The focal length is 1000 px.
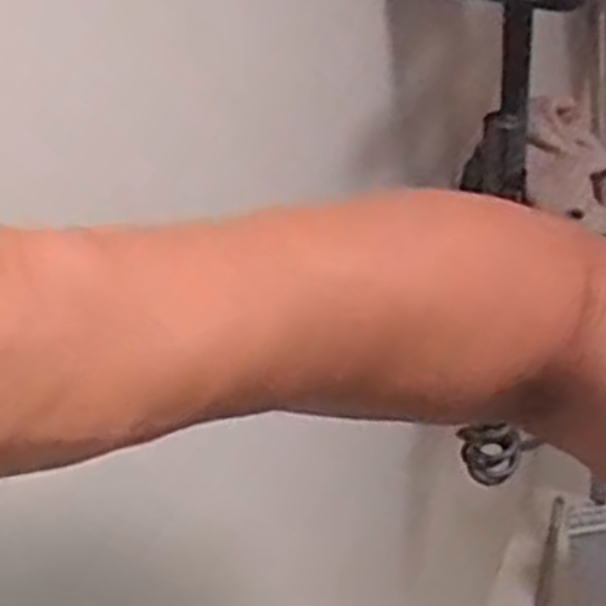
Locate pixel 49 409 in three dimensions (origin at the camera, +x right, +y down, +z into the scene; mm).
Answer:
(-62, 26, 246)

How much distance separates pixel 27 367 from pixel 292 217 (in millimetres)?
105

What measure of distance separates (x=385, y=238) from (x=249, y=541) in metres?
1.28

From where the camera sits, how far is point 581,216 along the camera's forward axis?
2.899ft

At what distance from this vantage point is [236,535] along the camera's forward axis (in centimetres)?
154.1

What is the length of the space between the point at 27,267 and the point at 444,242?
0.14 metres

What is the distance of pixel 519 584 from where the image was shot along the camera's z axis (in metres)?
1.60

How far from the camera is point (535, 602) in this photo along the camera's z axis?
1609 mm

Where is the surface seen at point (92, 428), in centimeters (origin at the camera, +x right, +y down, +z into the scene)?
(-5.4, 3.2, 25.7)

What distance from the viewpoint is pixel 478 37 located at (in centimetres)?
91.1

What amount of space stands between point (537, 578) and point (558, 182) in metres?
0.94

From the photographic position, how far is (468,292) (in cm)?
33.9

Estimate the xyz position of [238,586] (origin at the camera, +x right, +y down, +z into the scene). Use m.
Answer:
(-0.103, 0.445, 1.543)

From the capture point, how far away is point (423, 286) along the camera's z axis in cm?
33.2

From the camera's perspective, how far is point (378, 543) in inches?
62.22

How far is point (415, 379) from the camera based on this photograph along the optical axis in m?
0.34
